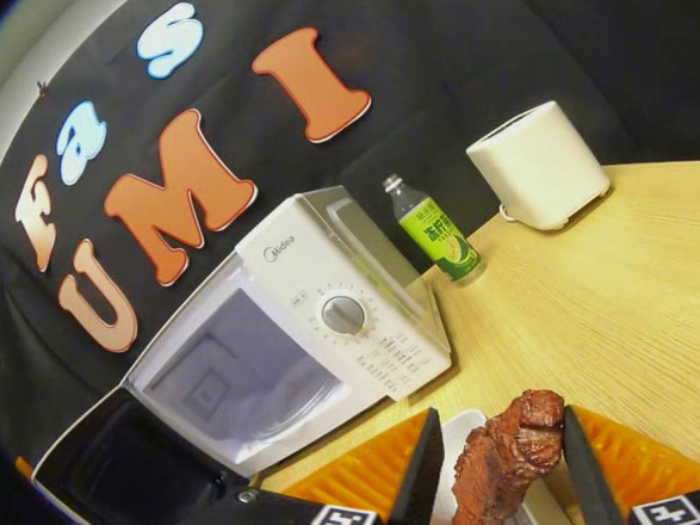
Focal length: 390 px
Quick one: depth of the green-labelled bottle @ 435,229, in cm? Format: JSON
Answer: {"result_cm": 50.4}
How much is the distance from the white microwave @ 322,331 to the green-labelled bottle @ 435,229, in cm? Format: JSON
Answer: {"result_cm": 24.3}
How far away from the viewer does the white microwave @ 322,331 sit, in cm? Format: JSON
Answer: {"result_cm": 34.9}
